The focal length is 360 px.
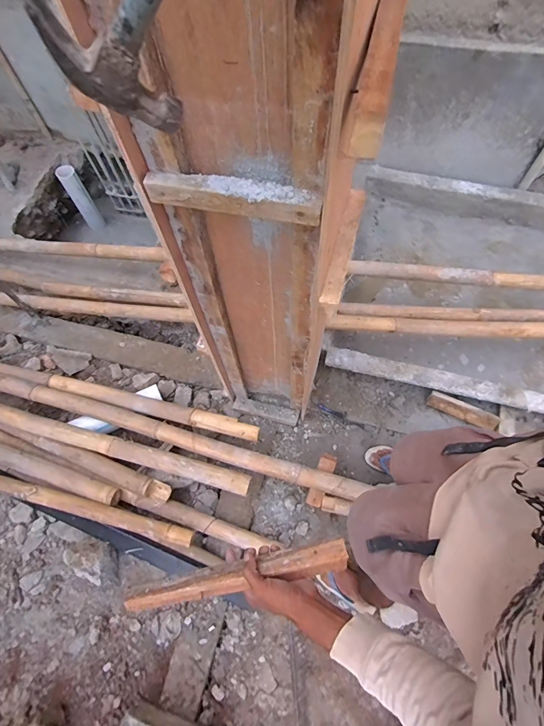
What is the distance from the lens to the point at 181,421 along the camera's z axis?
1.446 meters

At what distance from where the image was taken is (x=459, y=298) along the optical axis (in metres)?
1.850

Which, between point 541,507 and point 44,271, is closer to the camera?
point 541,507

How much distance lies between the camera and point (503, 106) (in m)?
1.684

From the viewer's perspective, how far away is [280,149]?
55.5 cm

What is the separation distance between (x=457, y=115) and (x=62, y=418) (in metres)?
2.339

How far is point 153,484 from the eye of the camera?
1.386 metres

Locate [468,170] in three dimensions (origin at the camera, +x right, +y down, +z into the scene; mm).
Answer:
(1067, -1041, 1953)

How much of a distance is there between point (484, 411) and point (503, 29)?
1.560 m

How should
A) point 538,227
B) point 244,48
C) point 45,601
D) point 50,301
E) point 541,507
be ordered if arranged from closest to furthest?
point 541,507, point 244,48, point 45,601, point 50,301, point 538,227

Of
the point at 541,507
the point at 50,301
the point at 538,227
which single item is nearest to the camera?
the point at 541,507

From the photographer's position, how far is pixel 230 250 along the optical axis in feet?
2.664

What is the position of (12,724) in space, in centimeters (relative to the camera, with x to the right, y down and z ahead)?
(-84.9, 118.3, 117.9)

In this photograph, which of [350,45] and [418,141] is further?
[418,141]

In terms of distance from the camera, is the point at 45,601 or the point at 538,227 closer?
the point at 45,601

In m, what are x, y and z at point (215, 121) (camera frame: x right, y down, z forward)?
(-0.086, -0.365, 0.545)

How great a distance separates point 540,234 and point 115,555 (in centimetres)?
257.7

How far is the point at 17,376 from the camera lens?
1.565 metres

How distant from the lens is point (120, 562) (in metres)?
1.358

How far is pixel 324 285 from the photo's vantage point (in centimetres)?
76.0

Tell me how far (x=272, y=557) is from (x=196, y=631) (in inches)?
39.05

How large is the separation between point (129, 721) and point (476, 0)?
2790mm

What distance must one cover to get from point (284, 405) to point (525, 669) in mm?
1349
